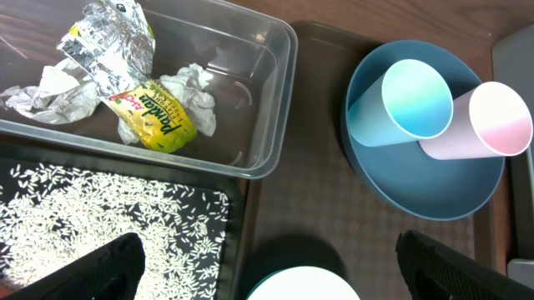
Q1. Suppose a hand presses on the camera-view left side of the pink cup and shoves it sideways; will the pink cup go toward the gripper or away from the gripper?
(A) toward the gripper (B) away from the gripper
A1. B

Q2. If the camera were level and pointing due south, would the pale blue bowl near (440, 190) be toward the east or west?
(A) west (B) east
A2. A

